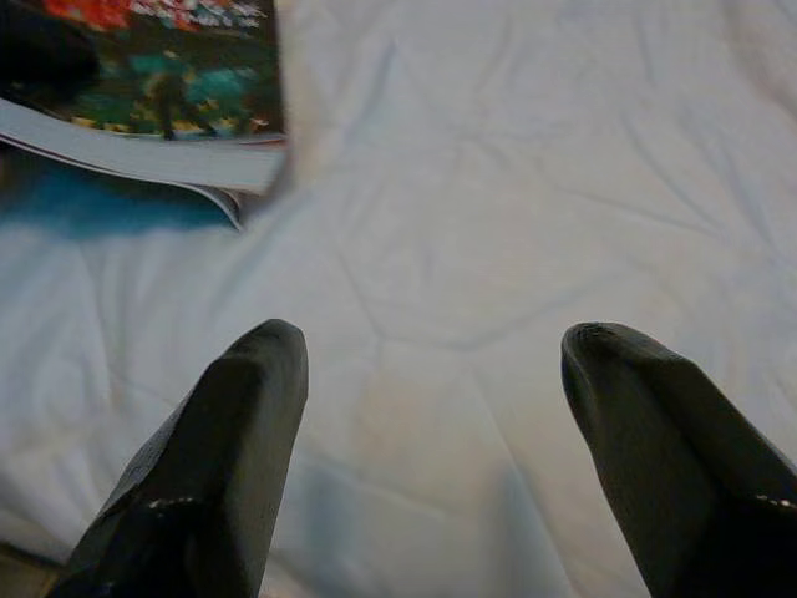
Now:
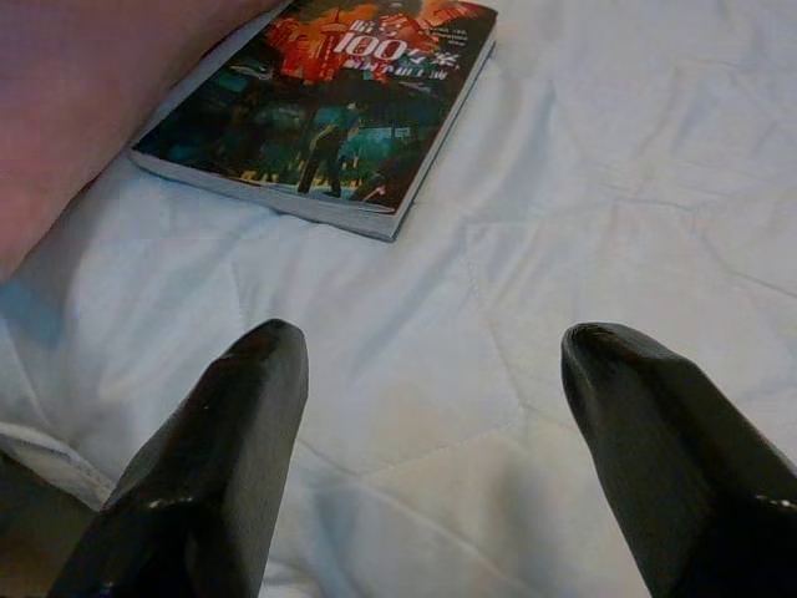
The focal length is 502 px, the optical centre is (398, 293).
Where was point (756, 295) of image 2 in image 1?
[581, 207]
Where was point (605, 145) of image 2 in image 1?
[444, 85]
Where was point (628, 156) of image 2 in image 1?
[465, 94]
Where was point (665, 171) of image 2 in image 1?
[500, 105]
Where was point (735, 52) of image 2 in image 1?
out of view
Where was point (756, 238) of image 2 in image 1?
[580, 158]
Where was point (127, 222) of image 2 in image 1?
out of view
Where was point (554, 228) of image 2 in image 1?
[397, 164]
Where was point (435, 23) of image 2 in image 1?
out of view
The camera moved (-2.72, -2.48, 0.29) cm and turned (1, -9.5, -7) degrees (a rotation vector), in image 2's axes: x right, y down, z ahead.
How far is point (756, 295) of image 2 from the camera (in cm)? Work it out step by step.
Match in image 1: (581, 207)
Lens distortion: small
With the camera's turn undone = (581, 207) rotated by (-1, 9.5, 7) degrees = (691, 239)
Shift in x = 691 - 756 = -65 px
Pixels from centre = 691 - 398 = 293 px
Depth = (focal length * move right - pixels from centre * move ahead) / shift = (502 * (-2.72) - 293 * 0.29) / (-65) = (-1365.44 - 84.97) / (-65) = -1450.41 / (-65) = 22.3 cm
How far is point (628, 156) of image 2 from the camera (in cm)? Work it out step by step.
Match in image 1: (465, 94)
Lens distortion: small
With the camera's turn undone = (465, 94) rotated by (-1, 9.5, 7) degrees = (576, 111)
Shift in x = 576 - 628 = -52 px
Pixels from centre = 576 - 398 = 178 px
Depth = (focal length * move right - pixels from centre * move ahead) / shift = (502 * (-2.72) - 178 * 0.29) / (-52) = (-1365.44 - 51.62) / (-52) = -1417.06 / (-52) = 27.3 cm
